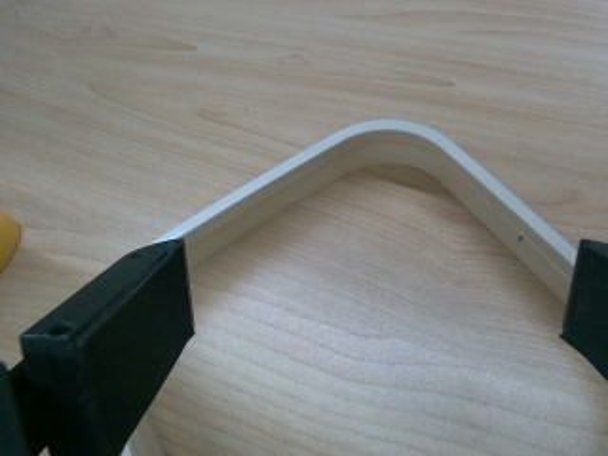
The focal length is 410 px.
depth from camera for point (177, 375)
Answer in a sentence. It's roughly 18.2 cm from the lens.
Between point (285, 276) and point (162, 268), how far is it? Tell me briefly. Just about 11.3 cm.
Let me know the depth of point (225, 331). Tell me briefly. Around 18.8 cm.
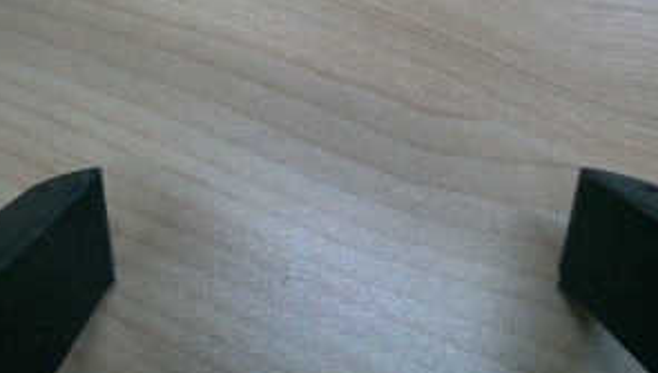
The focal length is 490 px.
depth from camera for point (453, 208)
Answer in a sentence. It's roughly 10.6 cm from the lens.
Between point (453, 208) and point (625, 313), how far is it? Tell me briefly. Just about 3.7 cm.
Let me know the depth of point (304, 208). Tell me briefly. Around 10.4 cm.
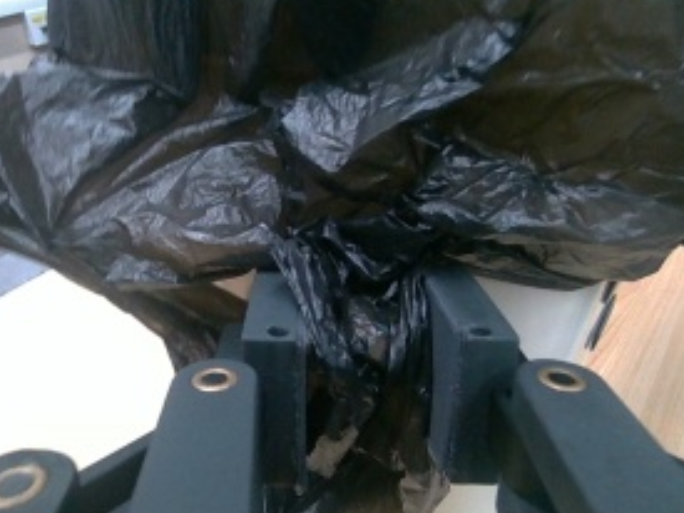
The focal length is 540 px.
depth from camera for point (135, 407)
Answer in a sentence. It's roughly 39.1 cm from the lens.
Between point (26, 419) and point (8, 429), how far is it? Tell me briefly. Just about 1.3 cm.
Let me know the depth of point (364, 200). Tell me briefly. Around 9.6 cm.
